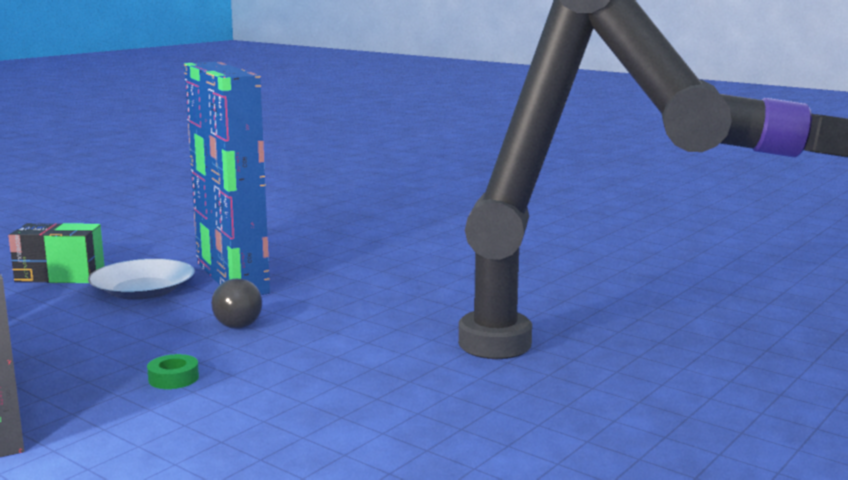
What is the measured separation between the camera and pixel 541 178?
2176 mm

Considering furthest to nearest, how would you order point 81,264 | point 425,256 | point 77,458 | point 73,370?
point 425,256 > point 81,264 > point 73,370 > point 77,458

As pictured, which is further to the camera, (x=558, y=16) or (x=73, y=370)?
(x=73, y=370)

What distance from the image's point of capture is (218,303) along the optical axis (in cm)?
128.0

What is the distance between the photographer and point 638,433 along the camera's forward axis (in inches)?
40.54

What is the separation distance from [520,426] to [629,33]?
0.443 m

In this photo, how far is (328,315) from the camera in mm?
1360

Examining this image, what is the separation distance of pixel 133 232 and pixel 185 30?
3703 mm

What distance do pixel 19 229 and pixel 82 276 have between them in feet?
0.401

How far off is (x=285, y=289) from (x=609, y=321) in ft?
1.559

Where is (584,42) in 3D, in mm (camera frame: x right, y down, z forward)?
(182, -224, 1117)

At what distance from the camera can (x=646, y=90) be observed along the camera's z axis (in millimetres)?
1100

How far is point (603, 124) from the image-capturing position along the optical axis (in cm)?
285.1

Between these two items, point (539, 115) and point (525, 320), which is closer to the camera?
point (539, 115)

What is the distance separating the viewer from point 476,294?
4.022ft

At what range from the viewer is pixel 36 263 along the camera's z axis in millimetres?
1481

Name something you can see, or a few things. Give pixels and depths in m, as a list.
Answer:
- box [56, 252]: 1.475 m

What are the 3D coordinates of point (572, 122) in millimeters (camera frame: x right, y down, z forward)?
(434, -344, 2883)
